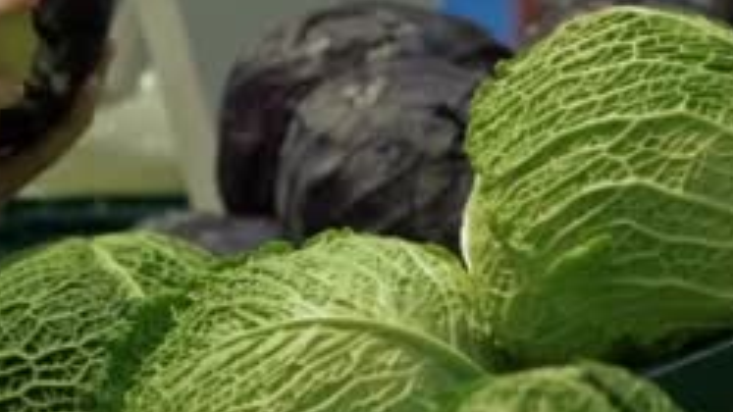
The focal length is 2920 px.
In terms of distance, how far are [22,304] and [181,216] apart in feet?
1.93

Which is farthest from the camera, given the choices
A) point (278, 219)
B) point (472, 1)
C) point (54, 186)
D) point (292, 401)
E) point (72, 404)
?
point (472, 1)

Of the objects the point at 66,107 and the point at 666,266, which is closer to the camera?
the point at 666,266

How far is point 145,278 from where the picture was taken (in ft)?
7.99

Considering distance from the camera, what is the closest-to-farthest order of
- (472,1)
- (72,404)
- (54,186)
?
(72,404)
(54,186)
(472,1)

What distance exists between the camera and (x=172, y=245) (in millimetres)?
2524

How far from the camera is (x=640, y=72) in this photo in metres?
1.96

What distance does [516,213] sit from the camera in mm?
1955

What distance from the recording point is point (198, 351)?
2009 millimetres

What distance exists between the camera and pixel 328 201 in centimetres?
266

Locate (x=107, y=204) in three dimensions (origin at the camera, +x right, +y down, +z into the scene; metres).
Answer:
(-0.33, 0.00, 3.76)

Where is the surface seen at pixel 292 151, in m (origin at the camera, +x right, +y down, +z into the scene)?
(-0.07, -0.05, 2.77)

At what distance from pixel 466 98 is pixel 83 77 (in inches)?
18.2

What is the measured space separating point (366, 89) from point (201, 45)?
77 cm

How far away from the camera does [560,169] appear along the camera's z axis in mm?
1938

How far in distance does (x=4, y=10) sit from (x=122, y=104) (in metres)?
1.18

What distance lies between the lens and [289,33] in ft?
10.0

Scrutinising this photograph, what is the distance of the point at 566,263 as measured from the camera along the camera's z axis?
190cm

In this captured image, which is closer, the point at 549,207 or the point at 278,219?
the point at 549,207

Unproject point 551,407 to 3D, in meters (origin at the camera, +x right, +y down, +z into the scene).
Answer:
(0.10, 0.11, 1.58)

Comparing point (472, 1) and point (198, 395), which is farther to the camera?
point (472, 1)

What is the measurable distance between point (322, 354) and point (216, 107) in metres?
1.60

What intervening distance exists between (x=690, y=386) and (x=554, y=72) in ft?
0.81
